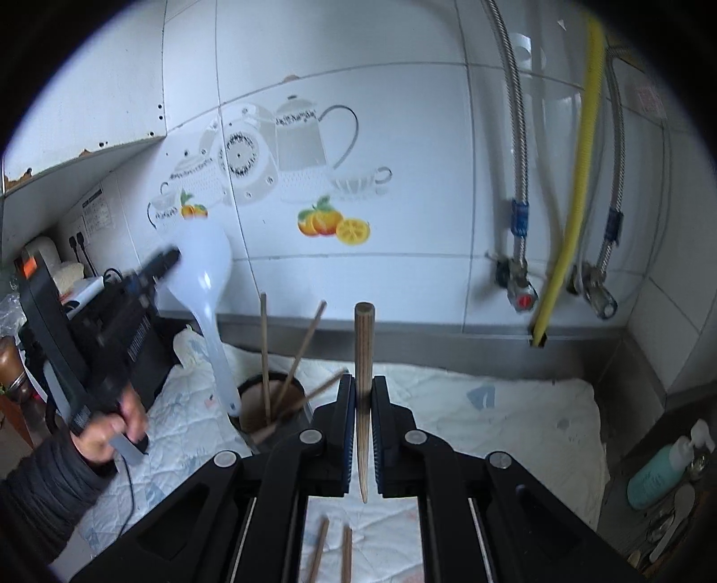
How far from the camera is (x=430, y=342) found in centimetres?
39.5

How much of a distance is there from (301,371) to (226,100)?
459 mm

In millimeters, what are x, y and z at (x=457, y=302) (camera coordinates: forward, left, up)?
(381, -140, 10)

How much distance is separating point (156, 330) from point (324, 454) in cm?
60.5

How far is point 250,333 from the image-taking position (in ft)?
1.526

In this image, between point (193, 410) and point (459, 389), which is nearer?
point (459, 389)

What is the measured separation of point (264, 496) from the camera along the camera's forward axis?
0.164 ft

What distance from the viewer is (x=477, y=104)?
0.231 m

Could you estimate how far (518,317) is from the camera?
1.218 ft

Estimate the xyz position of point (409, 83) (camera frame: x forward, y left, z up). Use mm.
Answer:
(235, -56, 261)

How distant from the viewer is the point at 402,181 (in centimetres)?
30.6

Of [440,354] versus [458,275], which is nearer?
[458,275]

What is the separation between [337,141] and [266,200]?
132 millimetres

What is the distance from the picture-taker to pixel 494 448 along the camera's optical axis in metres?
0.324

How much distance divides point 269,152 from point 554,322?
1.596 ft

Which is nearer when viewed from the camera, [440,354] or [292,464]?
[292,464]

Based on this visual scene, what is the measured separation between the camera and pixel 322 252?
0.382m

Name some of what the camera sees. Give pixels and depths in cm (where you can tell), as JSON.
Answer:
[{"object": "white shelf", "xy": [85, 167]}, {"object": "pale quilted cloth", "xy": [493, 412], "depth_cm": 36.7}, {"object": "white tiled wall", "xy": [403, 277], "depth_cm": 37.9}, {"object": "wooden stick", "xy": [363, 358]}, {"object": "dark holder", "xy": [269, 402], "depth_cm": 33.5}]
